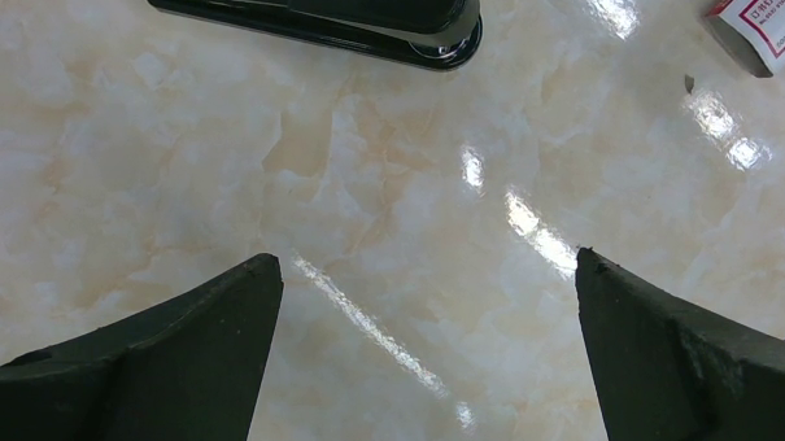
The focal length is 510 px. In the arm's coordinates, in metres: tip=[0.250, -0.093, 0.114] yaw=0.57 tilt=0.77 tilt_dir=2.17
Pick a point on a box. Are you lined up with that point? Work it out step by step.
Box: pixel (776, 8)
Going straight down, the gripper lands at: (433, 218)
Error right in the image ≈ 0.148 m
Error up in the image ≈ 0.094 m
Image right, in the arm's axes = (cos(yaw), sin(yaw)) = (cos(0.57), sin(0.57)) = (0.842, 0.540)
Image up, in the arm's axes = (-sin(yaw), cos(yaw)) = (-0.540, 0.842)
Move = error right × image right + error up × image up = 0.148 × (0.842, 0.540) + 0.094 × (-0.540, 0.842) = (0.074, 0.159) m
New position = tip + move = (0.250, -0.093) + (0.074, 0.159) = (0.324, 0.066) m
Length of the move = √(0.074² + 0.159²) = 0.175 m
Lined up (within 0.02 m)? 0.175 ≥ 0.02, so no
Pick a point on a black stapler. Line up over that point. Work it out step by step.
Black stapler: pixel (398, 4)
Going straight down, the gripper lands at: (433, 218)
Error right in the image ≈ -0.010 m
Error up in the image ≈ 0.082 m
Image right, in the arm's axes = (cos(yaw), sin(yaw)) = (cos(0.57), sin(0.57)) = (0.842, 0.540)
Image up, in the arm's axes = (-sin(yaw), cos(yaw)) = (-0.540, 0.842)
Move = error right × image right + error up × image up = -0.010 × (0.842, 0.540) + 0.082 × (-0.540, 0.842) = (-0.053, 0.064) m
New position = tip + move = (0.250, -0.093) + (-0.053, 0.064) = (0.197, -0.029) m
Length of the move = √((-0.053)² + 0.064²) = 0.083 m
Lined up before moving (within 0.02 m)? 0.083 ≥ 0.02, so no
